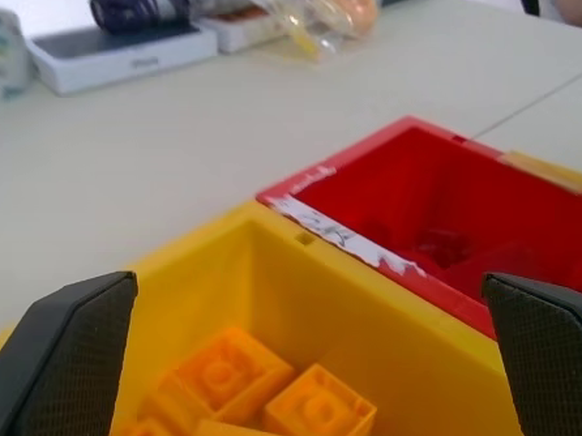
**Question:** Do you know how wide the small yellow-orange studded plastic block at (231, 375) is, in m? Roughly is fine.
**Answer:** about 0.04 m

